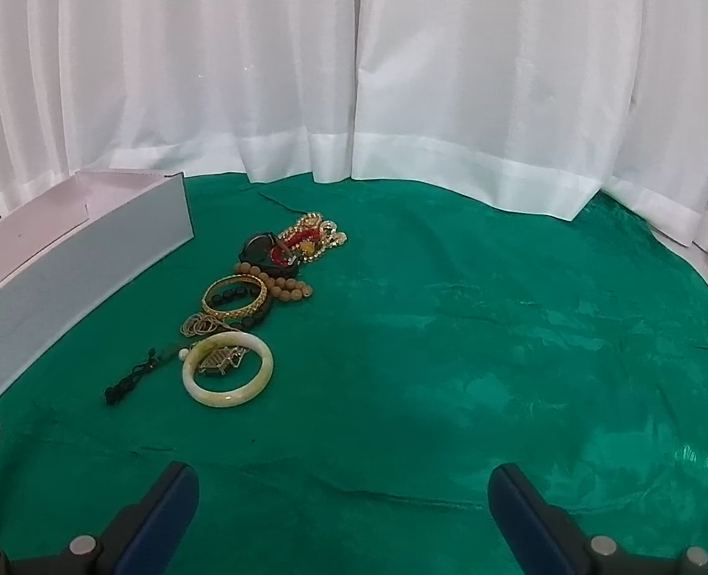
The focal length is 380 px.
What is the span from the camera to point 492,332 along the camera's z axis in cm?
34.3

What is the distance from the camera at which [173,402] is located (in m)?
0.26

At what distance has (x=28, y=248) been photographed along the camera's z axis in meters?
0.46

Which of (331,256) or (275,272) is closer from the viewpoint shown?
(275,272)

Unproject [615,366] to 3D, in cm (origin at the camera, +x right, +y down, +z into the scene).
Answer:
(26.5, 6.7, 30.9)

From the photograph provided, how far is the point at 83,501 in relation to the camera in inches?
7.16

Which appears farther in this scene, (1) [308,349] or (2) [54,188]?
(2) [54,188]

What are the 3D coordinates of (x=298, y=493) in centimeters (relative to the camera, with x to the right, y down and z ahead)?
(-3.5, 12.8, 20.9)

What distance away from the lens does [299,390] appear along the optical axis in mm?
281

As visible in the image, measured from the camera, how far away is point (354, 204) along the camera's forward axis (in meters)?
0.57

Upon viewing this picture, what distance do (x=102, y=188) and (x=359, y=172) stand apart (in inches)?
17.09

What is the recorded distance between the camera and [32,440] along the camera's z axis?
0.699ft

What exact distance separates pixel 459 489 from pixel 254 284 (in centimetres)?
27.6

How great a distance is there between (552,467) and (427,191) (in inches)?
19.31

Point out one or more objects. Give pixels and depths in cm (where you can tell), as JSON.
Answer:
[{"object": "gold bangle", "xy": [234, 294]}, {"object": "long white box", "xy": [56, 304], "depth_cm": 30.9}, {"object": "black tasselled cord", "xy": [130, 379]}, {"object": "pale jade bangle", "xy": [227, 370]}]

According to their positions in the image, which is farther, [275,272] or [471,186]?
[471,186]

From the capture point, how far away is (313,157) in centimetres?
63.1

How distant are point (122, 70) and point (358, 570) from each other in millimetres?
863
